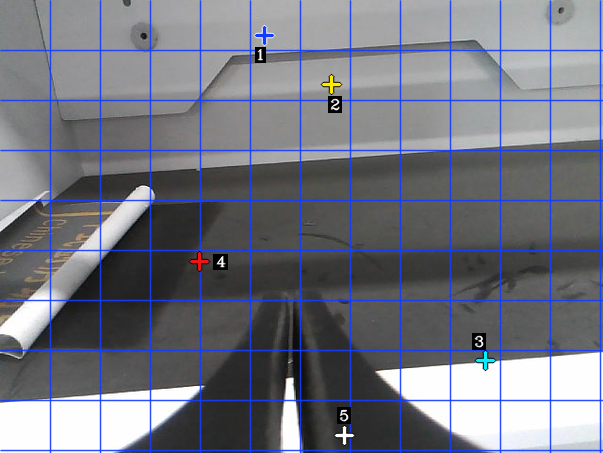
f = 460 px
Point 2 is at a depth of 98.9 centimetres.
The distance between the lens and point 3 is 40.8 centimetres.
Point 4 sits 61.4 centimetres from the camera.
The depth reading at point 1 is 93.6 centimetres.
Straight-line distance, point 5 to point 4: 57.0 centimetres.
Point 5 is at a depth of 6.0 centimetres.
